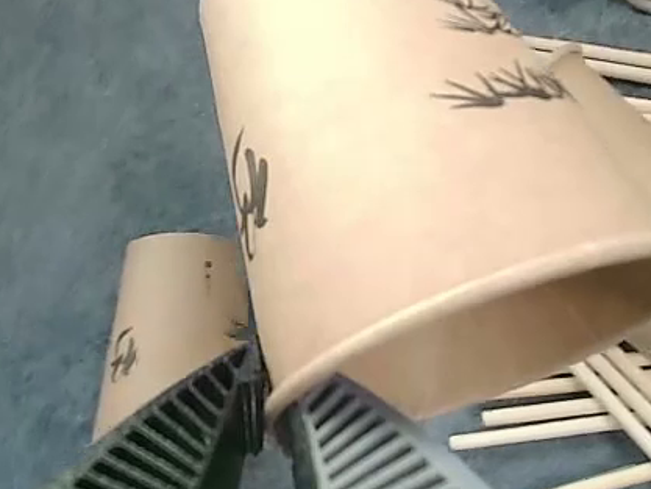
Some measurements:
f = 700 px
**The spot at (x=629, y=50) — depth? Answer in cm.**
About 29.3 cm

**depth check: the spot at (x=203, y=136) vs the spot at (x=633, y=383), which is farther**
The spot at (x=203, y=136)

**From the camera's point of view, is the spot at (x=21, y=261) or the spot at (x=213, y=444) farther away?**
The spot at (x=21, y=261)

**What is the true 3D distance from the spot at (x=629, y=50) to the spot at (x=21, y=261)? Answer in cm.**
About 31.4 cm

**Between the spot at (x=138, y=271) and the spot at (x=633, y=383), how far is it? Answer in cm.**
About 19.5 cm

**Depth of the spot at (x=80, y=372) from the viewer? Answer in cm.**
About 35.1 cm

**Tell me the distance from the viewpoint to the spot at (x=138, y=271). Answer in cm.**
About 28.7 cm

